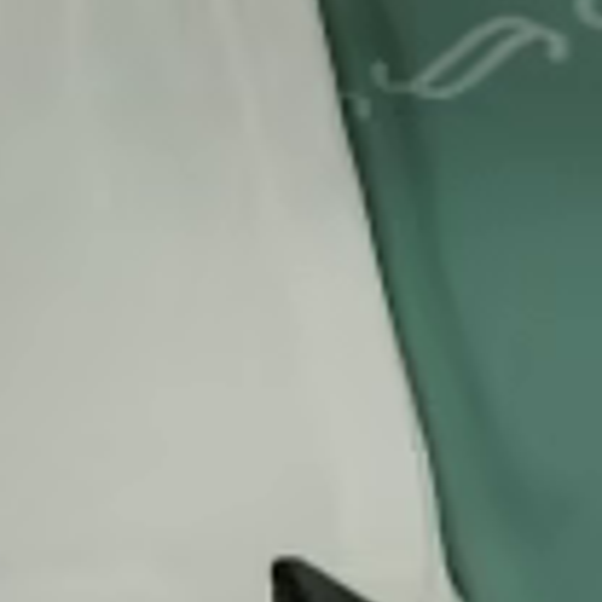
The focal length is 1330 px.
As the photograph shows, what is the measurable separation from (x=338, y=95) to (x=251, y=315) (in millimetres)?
47

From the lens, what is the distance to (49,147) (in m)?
0.267

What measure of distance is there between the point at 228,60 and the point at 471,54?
4.6 centimetres

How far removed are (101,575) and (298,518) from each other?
0.062m

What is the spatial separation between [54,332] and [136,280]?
0.029 meters

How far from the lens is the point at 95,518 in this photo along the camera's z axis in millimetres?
295

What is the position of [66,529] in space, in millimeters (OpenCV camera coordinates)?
(-54, 53, 301)

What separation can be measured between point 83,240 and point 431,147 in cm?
8.2

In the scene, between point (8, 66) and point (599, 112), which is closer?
point (599, 112)

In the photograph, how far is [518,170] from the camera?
8.48 inches

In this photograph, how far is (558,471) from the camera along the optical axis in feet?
0.749

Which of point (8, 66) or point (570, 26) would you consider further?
point (8, 66)

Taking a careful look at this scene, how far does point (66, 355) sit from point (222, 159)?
2.56 inches

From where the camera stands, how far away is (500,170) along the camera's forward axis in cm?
21.7

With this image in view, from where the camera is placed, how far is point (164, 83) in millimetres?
246

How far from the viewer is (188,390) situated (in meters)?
0.268

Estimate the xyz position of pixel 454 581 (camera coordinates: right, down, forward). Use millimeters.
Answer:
(28, 51, 247)

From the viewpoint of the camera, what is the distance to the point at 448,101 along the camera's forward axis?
21.8cm

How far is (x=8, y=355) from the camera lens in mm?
293

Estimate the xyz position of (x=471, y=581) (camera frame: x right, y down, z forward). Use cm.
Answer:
(3.0, 5.1, 24.5)
